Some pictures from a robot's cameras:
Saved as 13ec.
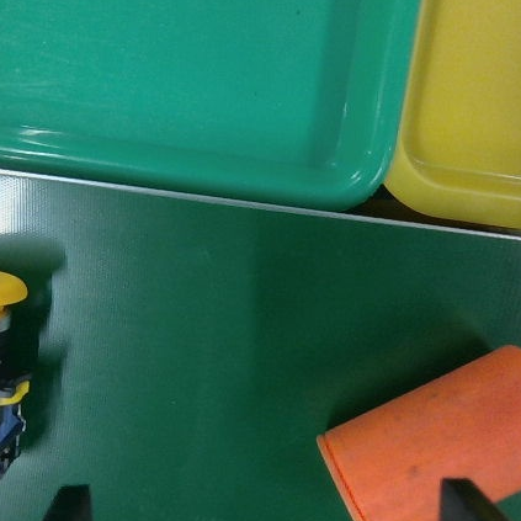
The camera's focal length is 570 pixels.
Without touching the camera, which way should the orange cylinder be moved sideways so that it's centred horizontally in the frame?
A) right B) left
B

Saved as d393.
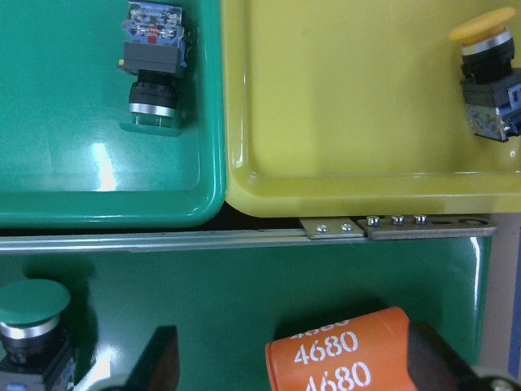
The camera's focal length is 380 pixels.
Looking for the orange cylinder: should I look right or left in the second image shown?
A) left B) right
B

